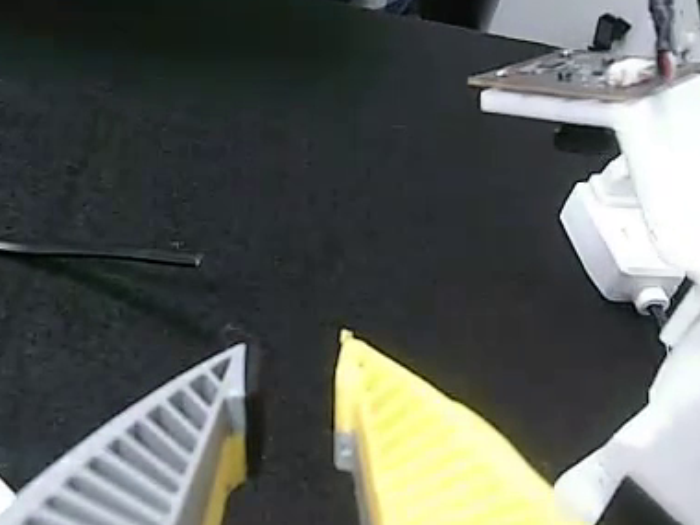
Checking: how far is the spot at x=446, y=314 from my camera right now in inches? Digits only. 11.3
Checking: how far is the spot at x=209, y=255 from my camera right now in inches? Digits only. 11.1
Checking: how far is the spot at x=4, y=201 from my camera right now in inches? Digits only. 10.9
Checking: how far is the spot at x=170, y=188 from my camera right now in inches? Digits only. 11.8
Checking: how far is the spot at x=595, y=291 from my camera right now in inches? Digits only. 12.3
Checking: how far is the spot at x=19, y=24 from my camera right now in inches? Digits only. 13.7
